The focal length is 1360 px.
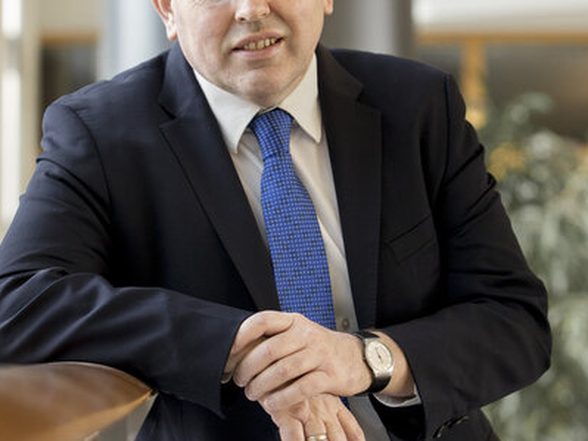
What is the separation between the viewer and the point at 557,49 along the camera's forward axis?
1079cm

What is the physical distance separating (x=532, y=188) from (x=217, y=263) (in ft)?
18.4

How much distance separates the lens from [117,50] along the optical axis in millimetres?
3477

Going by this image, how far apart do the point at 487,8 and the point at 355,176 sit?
8283 mm

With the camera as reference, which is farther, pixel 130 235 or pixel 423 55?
pixel 423 55

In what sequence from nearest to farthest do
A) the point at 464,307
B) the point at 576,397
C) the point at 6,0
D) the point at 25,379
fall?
the point at 25,379
the point at 464,307
the point at 576,397
the point at 6,0

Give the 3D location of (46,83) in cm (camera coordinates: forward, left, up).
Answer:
(1122, 206, 114)

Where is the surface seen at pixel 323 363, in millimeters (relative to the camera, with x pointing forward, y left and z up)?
(1469, -32, -154)

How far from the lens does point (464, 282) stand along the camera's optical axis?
5.84ft

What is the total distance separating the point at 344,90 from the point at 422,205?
0.69ft

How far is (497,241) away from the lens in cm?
181

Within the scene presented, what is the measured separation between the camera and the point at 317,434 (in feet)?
4.73

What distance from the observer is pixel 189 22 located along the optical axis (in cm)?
182

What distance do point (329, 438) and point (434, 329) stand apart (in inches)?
9.7

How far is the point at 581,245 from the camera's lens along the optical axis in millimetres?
7162

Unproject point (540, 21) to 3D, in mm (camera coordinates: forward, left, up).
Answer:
(10225, -1853, 1498)

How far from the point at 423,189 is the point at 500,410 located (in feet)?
17.1

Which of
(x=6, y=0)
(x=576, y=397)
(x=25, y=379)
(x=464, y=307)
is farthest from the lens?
(x=6, y=0)

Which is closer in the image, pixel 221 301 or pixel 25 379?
pixel 25 379

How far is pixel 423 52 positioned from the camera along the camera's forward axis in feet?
35.0

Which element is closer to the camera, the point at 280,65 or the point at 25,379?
the point at 25,379

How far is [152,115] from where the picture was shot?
1.83 metres

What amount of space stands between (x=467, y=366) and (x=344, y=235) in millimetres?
244
